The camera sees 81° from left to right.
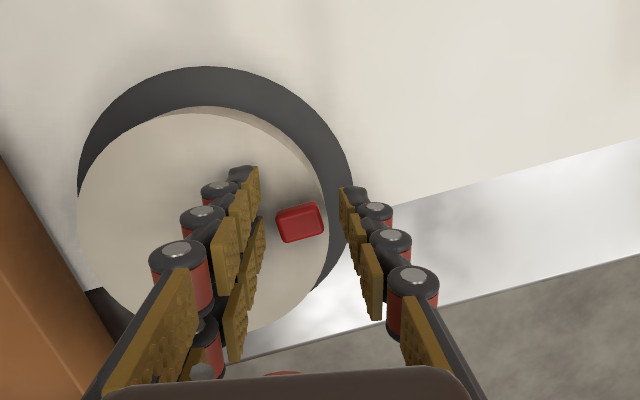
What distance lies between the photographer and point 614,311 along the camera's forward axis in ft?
4.951

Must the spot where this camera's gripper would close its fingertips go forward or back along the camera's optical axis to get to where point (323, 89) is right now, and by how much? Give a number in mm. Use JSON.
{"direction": "forward", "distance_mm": 47}

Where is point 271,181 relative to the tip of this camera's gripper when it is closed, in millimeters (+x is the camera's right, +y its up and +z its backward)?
(-15, 20, -16)

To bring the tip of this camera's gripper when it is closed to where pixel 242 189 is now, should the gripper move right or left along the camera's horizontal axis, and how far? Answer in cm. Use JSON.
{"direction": "left", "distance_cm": 2.2}

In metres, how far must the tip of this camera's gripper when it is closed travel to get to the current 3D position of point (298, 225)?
0.012

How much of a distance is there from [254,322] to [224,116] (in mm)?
117

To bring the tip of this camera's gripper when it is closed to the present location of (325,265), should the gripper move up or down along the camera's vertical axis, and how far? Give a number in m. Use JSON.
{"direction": "down", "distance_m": 0.034}

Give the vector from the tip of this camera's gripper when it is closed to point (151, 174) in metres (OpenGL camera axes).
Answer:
(-0.072, 0.023, -0.010)

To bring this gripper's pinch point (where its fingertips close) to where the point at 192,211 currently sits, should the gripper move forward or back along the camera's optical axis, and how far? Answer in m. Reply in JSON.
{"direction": "back", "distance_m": 0.043}

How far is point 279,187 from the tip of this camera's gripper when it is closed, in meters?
0.026

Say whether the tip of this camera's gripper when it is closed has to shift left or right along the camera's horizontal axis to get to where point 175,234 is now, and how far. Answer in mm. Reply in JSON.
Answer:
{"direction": "left", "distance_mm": 64}

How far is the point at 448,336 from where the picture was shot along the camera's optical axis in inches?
3.63

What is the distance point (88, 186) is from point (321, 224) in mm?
115

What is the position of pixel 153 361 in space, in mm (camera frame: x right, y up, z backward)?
(-32, -31, -73)

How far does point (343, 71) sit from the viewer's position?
213 mm

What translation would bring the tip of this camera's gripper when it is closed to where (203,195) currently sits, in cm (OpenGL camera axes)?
(-3.7, 1.2, 2.2)

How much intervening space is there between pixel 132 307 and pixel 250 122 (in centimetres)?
12.3

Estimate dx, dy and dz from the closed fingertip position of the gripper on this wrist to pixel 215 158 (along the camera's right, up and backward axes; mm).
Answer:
(-41, 30, -10)

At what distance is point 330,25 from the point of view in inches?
8.02

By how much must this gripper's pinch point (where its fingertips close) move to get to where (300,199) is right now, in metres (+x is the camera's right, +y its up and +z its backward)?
(-0.001, 0.011, -0.022)
